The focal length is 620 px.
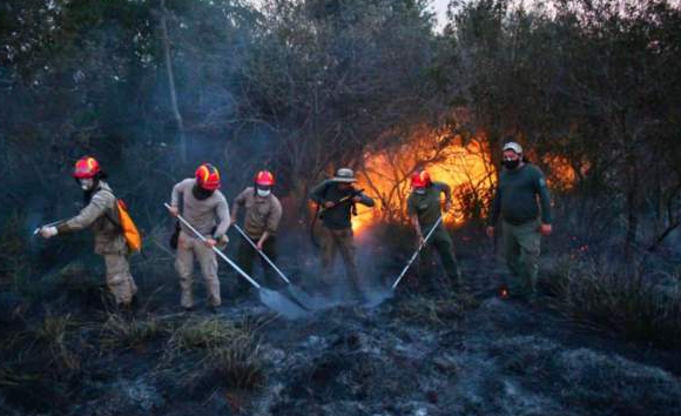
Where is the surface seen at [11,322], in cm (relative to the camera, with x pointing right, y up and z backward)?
(-355, -123, -667)

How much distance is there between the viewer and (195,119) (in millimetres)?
11257

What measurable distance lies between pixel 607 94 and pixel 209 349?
256 inches

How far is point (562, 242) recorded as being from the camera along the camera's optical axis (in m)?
9.93

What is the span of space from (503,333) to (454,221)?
4758 millimetres

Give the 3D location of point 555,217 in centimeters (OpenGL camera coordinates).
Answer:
(379, -18, -1090)

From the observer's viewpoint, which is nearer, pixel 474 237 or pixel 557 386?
pixel 557 386

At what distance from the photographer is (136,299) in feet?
24.1

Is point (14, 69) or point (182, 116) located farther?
point (182, 116)

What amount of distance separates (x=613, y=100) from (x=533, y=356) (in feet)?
15.1

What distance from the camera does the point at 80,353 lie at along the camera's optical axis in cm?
583

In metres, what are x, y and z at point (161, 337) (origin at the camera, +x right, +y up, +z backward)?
(-1.82, -1.32, -6.29)

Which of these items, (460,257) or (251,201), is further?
(460,257)

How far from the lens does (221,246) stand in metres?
7.45

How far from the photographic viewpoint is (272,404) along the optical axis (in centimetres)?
501

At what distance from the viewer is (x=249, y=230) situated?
8.18 meters

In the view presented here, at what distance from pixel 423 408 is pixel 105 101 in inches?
341

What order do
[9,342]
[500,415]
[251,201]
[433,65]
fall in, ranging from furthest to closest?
[433,65] > [251,201] > [9,342] > [500,415]

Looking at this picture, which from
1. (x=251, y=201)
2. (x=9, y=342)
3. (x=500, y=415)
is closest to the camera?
(x=500, y=415)

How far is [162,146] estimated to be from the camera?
36.9ft

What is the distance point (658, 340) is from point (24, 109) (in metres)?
8.29

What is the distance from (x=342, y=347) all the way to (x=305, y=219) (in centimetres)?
517

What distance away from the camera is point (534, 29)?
9.50 m
